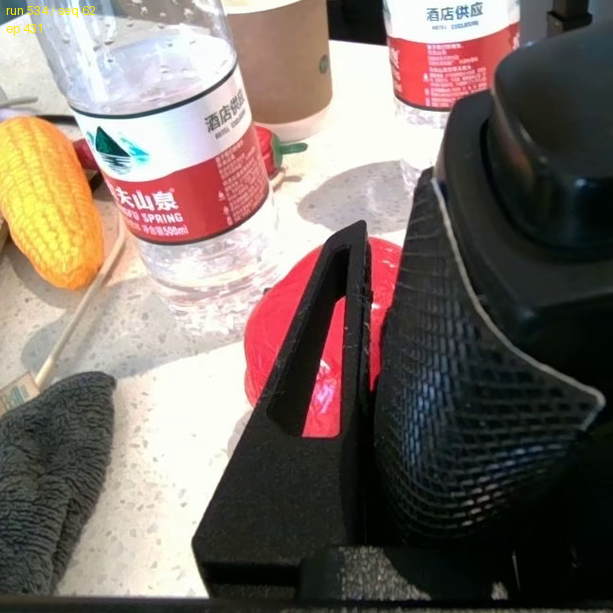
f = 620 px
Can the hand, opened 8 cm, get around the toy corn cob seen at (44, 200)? yep
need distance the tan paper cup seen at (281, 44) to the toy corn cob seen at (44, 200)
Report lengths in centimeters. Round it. 16
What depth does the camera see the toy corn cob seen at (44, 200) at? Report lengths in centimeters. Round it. 32
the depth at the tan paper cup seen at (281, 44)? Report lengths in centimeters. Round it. 36
